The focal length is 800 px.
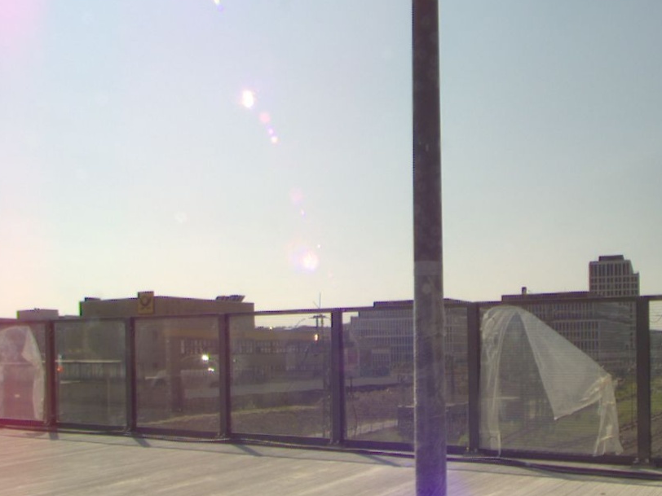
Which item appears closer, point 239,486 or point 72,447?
point 239,486

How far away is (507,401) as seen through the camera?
9.42m

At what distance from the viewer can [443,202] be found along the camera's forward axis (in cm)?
514

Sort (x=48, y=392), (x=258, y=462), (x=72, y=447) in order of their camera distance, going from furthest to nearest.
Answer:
1. (x=48, y=392)
2. (x=72, y=447)
3. (x=258, y=462)

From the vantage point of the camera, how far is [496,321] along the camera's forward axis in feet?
31.4

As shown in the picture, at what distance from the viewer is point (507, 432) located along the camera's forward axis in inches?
367

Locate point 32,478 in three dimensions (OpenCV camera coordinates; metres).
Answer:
(-3.25, 2.41, 8.61)

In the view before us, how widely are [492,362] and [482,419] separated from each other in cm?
67

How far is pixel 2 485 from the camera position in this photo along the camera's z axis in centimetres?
825

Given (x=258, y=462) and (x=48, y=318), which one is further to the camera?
(x=48, y=318)

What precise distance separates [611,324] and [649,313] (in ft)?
1.41

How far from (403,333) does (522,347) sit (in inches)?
64.7

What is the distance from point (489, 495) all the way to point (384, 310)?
147 inches

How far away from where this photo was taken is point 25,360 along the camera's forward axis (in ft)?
47.4

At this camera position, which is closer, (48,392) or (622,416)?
(622,416)

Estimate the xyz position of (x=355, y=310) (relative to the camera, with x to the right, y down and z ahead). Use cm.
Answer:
(33, 82, 1071)

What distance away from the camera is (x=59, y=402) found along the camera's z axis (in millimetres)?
13895

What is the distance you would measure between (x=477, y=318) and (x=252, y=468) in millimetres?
3201

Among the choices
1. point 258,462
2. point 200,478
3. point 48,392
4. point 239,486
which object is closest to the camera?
point 239,486

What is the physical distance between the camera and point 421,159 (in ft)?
16.8

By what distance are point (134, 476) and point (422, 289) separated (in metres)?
5.01

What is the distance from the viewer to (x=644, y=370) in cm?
851

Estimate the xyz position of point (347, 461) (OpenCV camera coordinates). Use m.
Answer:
(0.20, 2.42, 9.27)
